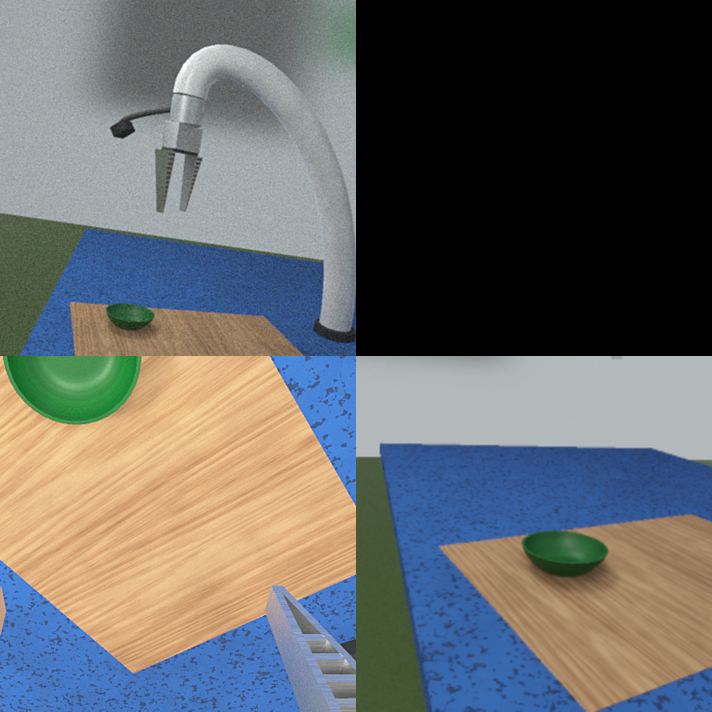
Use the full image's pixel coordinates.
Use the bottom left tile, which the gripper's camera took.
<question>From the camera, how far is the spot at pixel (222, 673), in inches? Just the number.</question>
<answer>22.8</answer>
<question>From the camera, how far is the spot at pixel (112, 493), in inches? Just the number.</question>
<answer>16.4</answer>
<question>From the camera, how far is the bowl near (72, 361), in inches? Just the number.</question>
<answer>13.5</answer>
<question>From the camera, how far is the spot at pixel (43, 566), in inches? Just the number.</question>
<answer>18.2</answer>
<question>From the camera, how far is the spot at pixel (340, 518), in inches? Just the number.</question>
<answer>17.7</answer>
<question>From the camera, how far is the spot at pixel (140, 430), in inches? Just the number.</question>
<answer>15.1</answer>
